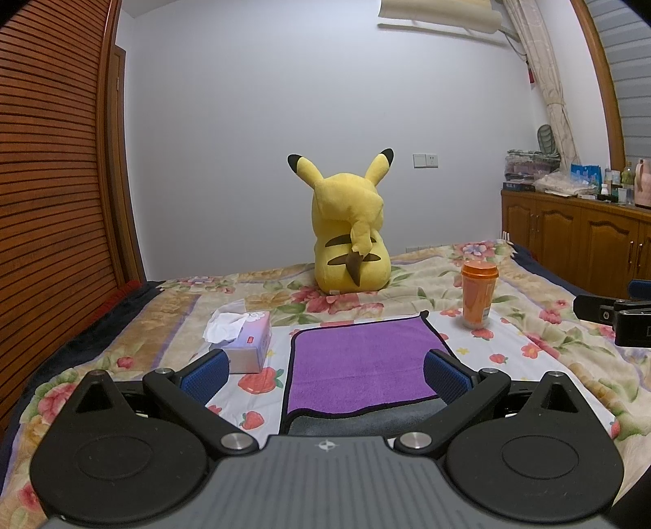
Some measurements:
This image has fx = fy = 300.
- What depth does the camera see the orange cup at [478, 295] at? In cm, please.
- 55.9 centimetres from the camera.
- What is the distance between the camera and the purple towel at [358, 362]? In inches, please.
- I'd estimate 20.2 inches.
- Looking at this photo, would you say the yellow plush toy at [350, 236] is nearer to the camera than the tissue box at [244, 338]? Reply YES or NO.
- NO.
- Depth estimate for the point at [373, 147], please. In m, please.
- Depth: 1.722 metres.
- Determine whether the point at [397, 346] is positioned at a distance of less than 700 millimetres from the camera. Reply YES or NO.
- YES.
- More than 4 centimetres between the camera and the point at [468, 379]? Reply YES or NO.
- YES.
